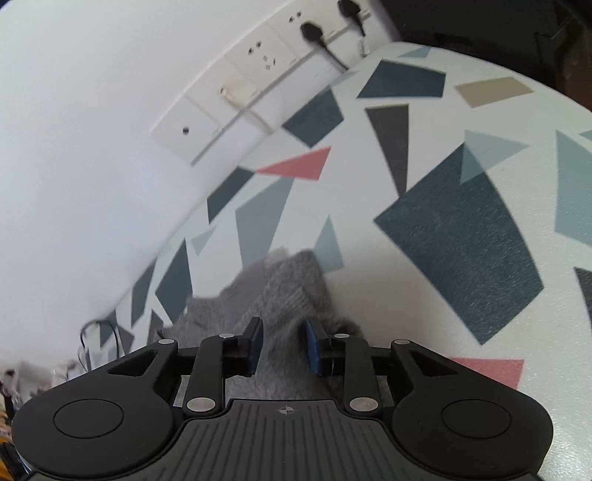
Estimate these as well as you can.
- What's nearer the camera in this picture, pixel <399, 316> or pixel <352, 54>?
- Looking at pixel <399, 316> and pixel <352, 54>, what sits nearer the lens is pixel <399, 316>.
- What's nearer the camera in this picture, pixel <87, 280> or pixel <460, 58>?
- Looking at pixel <87, 280> and pixel <460, 58>, what sits nearer the lens is pixel <460, 58>.
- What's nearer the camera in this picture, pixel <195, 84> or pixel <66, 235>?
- Looking at pixel <195, 84> and pixel <66, 235>, what sits nearer the lens is pixel <195, 84>.
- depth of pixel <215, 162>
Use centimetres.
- Seen from the camera, pixel <215, 162> lies at a depth of 45.2 cm.
